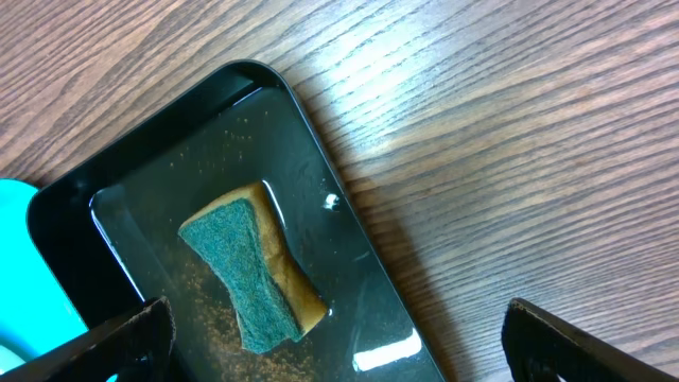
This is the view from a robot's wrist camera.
To bring the sponge located at (229, 232) into line with the stationary gripper, toward which side of the picture should it be moved?
Options: right | left

right

To get the black tray located at (229, 138) to the horizontal middle of the wrist-camera image, which way does it need to be moved sideways?
Options: left | right

right

To get the black tray located at (229, 138) onto the sponge located at (229, 232), is the required image direction down or up?
Options: down | up

down

